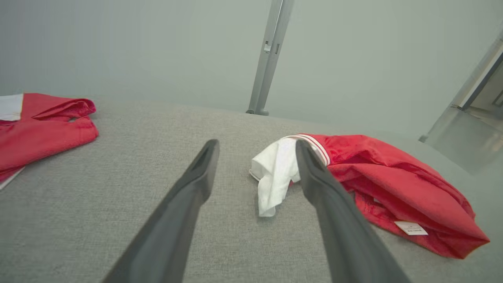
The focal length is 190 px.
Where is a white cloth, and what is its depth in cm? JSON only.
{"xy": [275, 168], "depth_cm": 22.7}
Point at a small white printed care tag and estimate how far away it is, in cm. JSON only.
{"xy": [411, 228], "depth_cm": 23.9}
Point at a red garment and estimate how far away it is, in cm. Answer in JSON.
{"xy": [378, 172], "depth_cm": 25.3}
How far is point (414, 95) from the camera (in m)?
0.882
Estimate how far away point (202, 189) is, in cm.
8.1
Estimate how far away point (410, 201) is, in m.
0.233
